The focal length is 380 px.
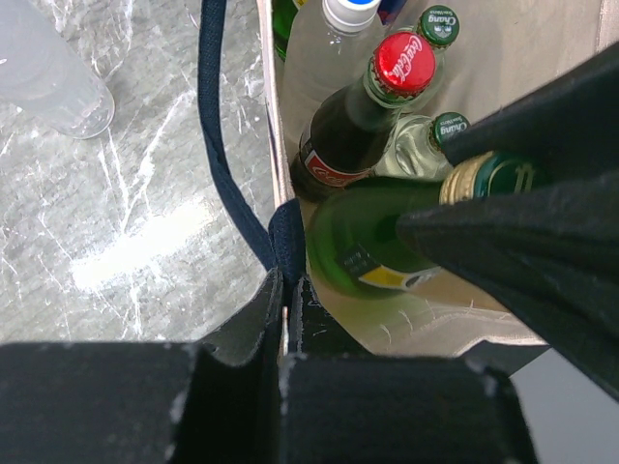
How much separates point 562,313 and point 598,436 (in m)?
0.489

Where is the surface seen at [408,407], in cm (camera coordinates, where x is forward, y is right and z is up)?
(3.1, 0.8, -1.4)

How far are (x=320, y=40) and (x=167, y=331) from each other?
11.71 inches

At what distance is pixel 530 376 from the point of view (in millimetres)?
421

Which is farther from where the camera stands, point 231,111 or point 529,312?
point 231,111

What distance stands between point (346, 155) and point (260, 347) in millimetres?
177

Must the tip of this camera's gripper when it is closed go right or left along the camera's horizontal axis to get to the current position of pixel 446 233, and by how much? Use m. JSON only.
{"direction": "right", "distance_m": 0.040}

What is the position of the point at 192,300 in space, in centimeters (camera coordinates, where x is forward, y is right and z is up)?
(37.8, -11.5, -6.6)

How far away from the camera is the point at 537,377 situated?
0.422 metres

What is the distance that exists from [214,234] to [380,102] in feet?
0.830

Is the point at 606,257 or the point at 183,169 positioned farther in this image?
the point at 183,169

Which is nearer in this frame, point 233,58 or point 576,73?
point 576,73

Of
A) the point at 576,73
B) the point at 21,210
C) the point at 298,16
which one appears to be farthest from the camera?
the point at 21,210

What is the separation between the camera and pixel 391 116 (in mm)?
191

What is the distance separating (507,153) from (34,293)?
0.416 m

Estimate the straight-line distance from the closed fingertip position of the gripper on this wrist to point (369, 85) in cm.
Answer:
9.4

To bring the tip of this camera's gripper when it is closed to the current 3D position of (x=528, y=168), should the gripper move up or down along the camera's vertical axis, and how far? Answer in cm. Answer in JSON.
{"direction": "up", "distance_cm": 3.5}

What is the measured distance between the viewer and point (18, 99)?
275 millimetres

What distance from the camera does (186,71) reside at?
389mm

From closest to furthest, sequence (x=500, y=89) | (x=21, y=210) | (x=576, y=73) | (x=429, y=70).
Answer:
(x=576, y=73)
(x=429, y=70)
(x=500, y=89)
(x=21, y=210)

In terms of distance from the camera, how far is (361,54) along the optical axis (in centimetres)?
23.9

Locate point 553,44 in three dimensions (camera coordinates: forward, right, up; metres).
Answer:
(0.218, 0.143, 0.110)

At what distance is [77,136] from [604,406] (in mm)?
641

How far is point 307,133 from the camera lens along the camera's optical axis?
0.851ft

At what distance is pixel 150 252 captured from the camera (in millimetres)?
375

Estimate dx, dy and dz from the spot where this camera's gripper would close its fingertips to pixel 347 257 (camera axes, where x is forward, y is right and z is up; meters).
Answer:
(0.025, 0.024, 0.007)

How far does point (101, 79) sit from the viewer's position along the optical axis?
37.7 cm
